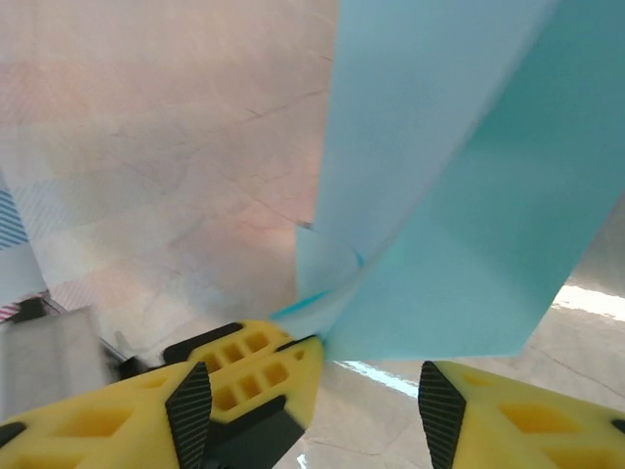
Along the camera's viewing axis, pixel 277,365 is 17.0 centimetres out.
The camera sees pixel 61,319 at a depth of 11.2 centimetres.
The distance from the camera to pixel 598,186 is 9.8 centimetres.
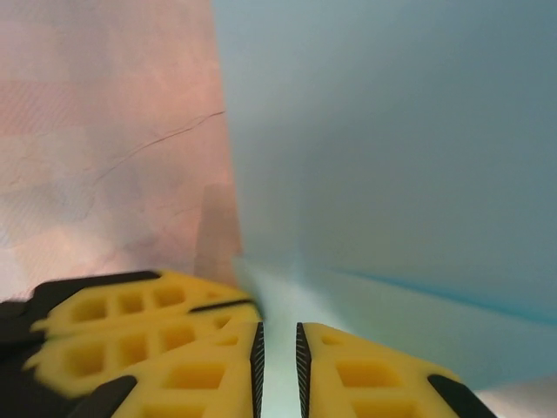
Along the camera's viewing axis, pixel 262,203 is 10.8 centimetres out.
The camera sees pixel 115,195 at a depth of 16.2 centimetres.
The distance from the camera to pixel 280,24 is 8.5 centimetres.
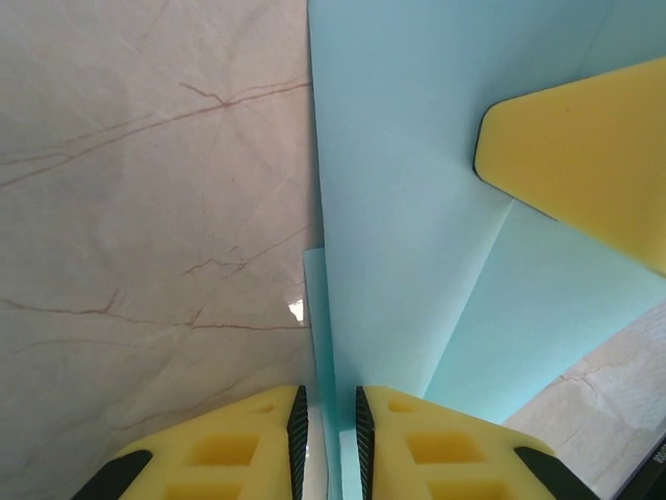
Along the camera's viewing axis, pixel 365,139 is 8.6 centimetres out.
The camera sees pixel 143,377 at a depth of 7.2 centimetres.
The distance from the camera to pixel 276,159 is 7.8 centimetres.
